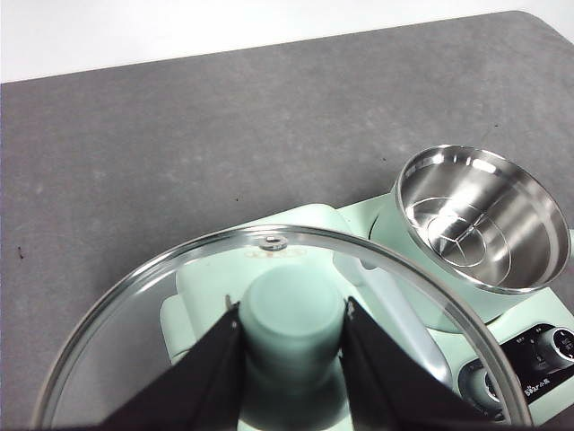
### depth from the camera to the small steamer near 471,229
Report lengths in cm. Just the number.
43.0

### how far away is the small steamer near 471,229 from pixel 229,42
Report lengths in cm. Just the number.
47.5

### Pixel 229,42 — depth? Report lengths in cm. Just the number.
66.2

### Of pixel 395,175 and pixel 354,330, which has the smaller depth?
pixel 354,330

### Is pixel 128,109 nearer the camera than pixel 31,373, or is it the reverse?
pixel 31,373

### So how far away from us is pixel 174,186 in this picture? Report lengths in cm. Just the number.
49.8

